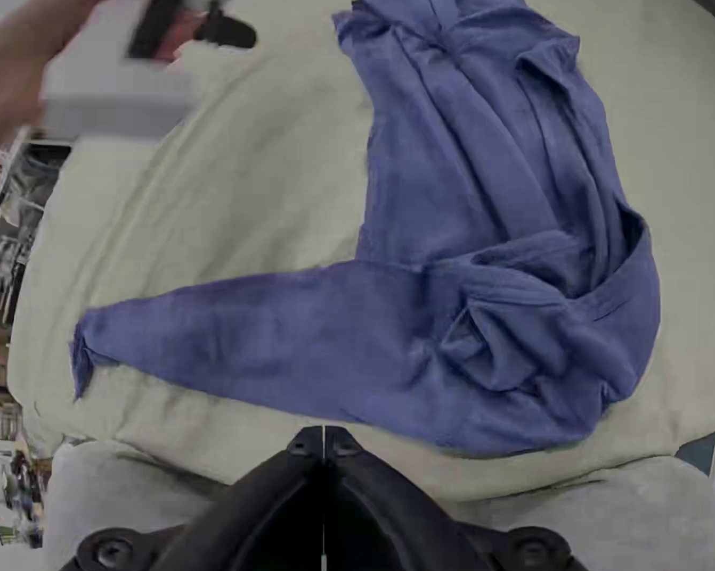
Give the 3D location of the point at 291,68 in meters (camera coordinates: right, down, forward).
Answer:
(-0.070, -0.255, 0.291)

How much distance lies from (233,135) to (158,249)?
0.145m

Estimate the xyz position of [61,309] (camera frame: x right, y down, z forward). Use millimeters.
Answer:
(-489, 36, 338)

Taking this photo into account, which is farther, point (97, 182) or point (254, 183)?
point (97, 182)

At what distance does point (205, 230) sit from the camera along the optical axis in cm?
24.7

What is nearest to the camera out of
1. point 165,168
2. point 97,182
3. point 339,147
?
point 339,147

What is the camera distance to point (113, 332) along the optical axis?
9.80 inches

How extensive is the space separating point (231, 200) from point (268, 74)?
0.635 ft

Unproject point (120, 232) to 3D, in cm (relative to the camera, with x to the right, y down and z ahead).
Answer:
(-30.9, -7.5, 31.4)

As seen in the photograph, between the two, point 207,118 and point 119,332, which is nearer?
point 119,332

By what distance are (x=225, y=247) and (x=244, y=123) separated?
153 mm

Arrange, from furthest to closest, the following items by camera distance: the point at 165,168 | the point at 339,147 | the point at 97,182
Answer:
the point at 97,182
the point at 165,168
the point at 339,147

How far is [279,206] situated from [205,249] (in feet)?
0.257

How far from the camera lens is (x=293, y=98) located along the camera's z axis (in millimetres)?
267

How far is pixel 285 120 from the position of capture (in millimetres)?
258

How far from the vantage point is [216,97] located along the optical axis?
1.089ft

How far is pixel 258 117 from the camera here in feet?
0.904

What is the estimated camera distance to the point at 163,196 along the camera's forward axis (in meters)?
0.295

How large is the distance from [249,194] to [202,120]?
19.1 centimetres

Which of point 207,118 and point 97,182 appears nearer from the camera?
point 207,118

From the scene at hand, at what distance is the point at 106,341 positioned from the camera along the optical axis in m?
0.248

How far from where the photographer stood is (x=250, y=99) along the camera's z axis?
297mm

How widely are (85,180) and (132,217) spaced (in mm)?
407
